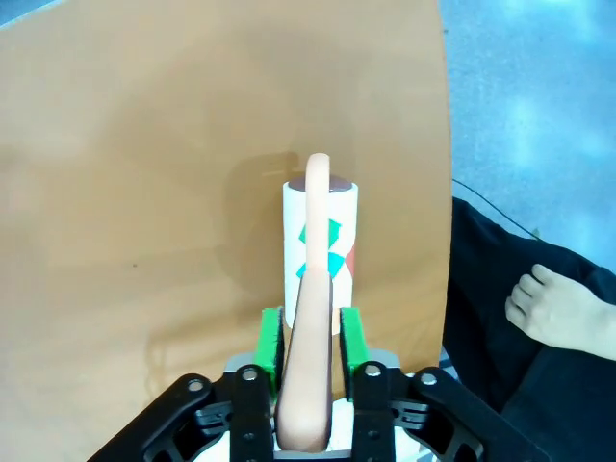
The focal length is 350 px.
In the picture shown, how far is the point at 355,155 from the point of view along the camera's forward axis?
0.799 ft

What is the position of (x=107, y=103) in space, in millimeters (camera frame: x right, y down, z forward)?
(-125, -83, 183)

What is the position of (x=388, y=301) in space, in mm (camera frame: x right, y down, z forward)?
(71, 57, 297)

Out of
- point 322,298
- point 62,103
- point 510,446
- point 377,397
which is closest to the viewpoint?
point 510,446

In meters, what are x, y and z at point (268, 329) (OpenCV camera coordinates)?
(-0.015, 0.036, 0.132)

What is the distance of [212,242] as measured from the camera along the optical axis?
9.21 inches

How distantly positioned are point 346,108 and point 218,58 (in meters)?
0.093

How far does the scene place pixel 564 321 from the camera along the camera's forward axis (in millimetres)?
355

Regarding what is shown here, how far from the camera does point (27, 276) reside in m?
0.198

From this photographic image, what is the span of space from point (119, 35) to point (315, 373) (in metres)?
0.216

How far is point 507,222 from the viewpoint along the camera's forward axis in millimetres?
1466

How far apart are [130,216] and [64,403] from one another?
199 mm

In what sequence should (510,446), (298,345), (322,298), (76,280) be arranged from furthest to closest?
1. (76,280)
2. (322,298)
3. (298,345)
4. (510,446)

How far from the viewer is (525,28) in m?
1.157

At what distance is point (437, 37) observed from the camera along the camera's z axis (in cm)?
22.9

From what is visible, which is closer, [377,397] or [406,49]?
[377,397]

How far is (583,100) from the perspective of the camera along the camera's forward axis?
1402 millimetres

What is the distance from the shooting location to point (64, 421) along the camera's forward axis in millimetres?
243

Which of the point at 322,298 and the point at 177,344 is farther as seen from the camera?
the point at 177,344

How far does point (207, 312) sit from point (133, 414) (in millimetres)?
135

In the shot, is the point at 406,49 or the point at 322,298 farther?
the point at 406,49

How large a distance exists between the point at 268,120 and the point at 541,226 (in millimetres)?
1853

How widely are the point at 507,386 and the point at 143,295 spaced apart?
55.5 centimetres
